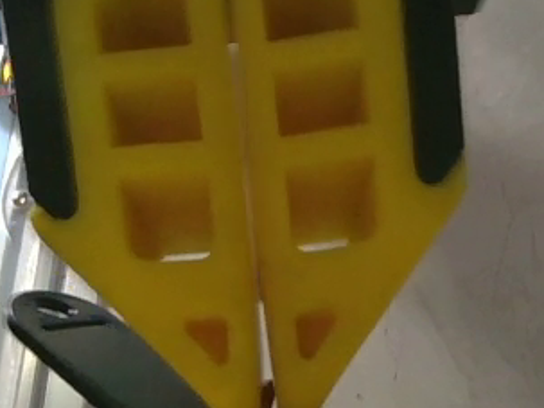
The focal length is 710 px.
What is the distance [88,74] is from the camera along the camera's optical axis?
0.079 meters

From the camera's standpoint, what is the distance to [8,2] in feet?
0.258

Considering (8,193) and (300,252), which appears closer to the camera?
(300,252)

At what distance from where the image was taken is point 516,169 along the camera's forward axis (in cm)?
48.6

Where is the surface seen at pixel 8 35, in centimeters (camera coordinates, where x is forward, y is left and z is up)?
(7.8, 3.0, 1.9)

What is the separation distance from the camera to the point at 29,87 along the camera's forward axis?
0.079 m

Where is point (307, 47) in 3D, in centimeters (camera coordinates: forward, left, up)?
(7.9, -0.4, 1.7)

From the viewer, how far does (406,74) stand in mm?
80

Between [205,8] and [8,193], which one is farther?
[8,193]

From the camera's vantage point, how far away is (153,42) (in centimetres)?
8.6

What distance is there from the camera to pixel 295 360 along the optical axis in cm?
8.1

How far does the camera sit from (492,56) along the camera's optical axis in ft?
1.699

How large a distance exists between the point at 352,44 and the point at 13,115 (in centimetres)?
41.6

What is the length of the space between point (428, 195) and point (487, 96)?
1.478 ft

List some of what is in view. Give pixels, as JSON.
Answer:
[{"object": "black key", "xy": [112, 365]}]

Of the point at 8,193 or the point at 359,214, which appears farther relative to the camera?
the point at 8,193

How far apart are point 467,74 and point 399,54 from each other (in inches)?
17.85
